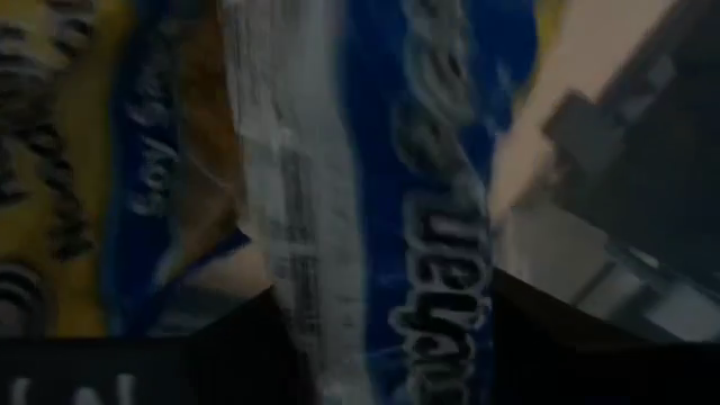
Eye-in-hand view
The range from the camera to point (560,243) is 0.25 m.
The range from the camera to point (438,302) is 0.07 m.
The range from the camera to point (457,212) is 0.07 m.
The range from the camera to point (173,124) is 0.11 m.
